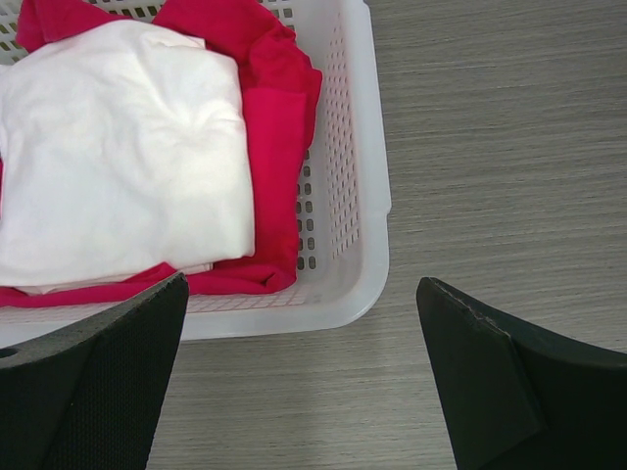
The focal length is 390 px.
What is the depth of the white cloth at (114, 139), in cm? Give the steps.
Real span ≈ 18.6 cm
Endpoints: (102, 26), (130, 275)
Apparent span = √((130 − 102)² + (275 − 26)²) = 251 px
Depth = focal length × real span / apparent span = 390 × 18.6 / 251 = 28.9 cm
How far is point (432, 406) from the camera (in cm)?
28.4
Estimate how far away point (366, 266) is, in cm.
20.8
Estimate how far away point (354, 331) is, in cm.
30.0
